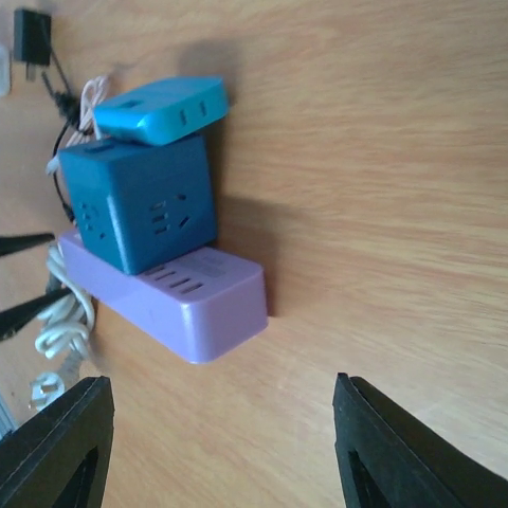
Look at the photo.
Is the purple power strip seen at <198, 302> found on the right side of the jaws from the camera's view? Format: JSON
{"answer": false}
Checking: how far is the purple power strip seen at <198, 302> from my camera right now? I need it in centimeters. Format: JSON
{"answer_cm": 17.8}
